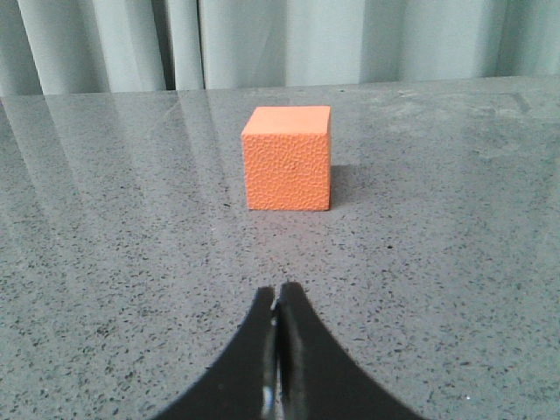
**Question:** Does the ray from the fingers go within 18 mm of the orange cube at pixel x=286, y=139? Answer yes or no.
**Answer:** yes

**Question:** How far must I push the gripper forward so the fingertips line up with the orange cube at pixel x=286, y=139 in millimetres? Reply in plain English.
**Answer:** Still 186 mm.

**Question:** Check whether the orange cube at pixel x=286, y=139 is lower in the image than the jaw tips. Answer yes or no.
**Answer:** No.

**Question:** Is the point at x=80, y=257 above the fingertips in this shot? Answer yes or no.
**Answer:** Yes.

